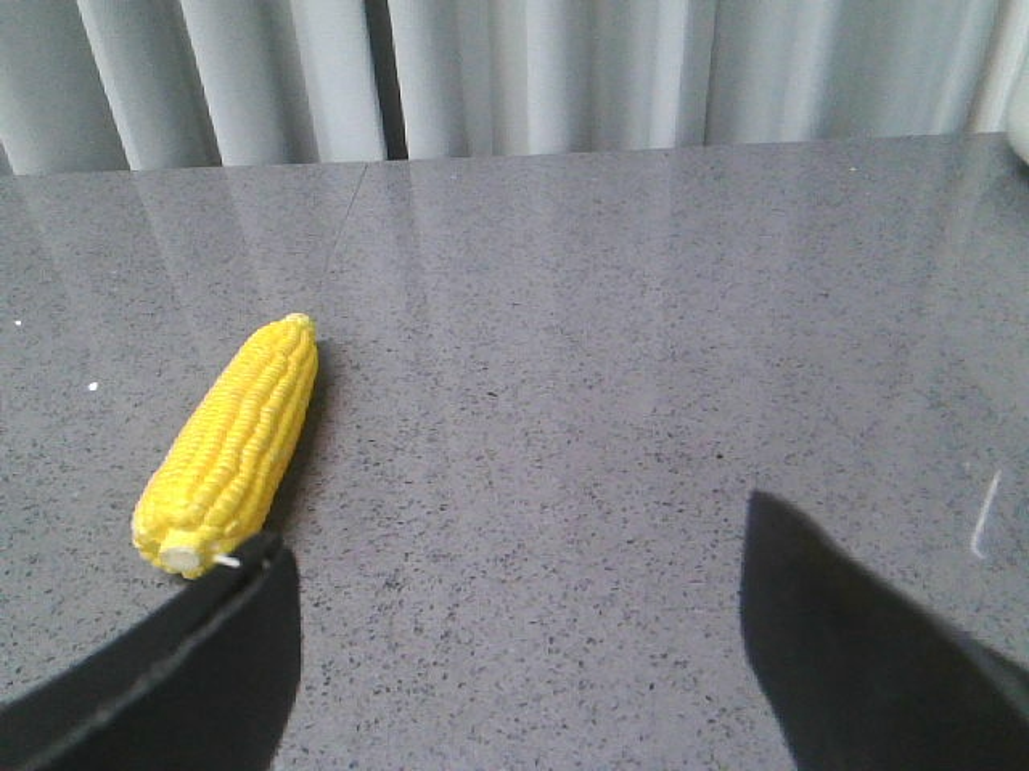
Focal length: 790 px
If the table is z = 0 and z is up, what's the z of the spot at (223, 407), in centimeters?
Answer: 4.6
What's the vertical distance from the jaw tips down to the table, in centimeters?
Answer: 17.1
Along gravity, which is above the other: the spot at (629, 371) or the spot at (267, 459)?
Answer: spot at (267, 459)
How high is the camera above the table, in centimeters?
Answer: 26.4
